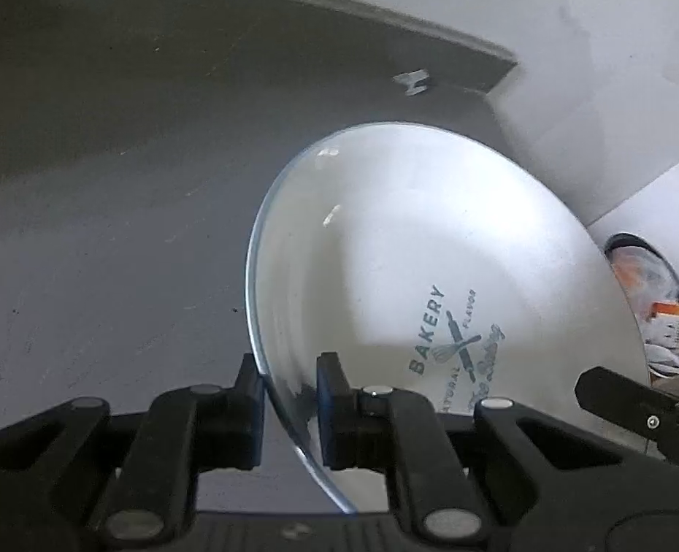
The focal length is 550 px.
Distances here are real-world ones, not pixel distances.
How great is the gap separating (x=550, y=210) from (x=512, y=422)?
0.163 metres

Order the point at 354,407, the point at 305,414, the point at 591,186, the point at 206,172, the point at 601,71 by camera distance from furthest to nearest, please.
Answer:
the point at 591,186, the point at 601,71, the point at 206,172, the point at 305,414, the point at 354,407

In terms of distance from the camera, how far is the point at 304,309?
7.06 inches

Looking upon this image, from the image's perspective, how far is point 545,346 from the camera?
22.5 cm

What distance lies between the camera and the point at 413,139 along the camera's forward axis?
0.692 feet

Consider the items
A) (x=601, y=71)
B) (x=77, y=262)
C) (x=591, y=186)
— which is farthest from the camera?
(x=591, y=186)

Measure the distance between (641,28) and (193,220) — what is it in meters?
0.508

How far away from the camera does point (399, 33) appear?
0.411m

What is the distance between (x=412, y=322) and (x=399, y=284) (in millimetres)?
15

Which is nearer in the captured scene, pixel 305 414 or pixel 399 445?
pixel 399 445

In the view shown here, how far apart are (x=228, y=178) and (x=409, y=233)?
154mm

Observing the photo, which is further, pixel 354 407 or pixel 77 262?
pixel 77 262

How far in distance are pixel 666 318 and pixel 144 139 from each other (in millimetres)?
745

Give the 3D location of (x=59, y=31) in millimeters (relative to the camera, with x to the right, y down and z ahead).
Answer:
(-188, -164, 307)

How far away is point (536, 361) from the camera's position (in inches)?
8.72

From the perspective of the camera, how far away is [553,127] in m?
0.638

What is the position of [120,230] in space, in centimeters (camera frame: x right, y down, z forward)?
(-11.9, -2.4, 27.8)

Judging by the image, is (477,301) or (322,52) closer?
(477,301)

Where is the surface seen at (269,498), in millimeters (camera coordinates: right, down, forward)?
(-34, 113, 259)

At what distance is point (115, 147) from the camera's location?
29.7cm

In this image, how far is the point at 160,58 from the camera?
339 mm

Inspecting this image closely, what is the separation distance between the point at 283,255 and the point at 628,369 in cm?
15.8

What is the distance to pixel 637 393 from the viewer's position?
0.619ft
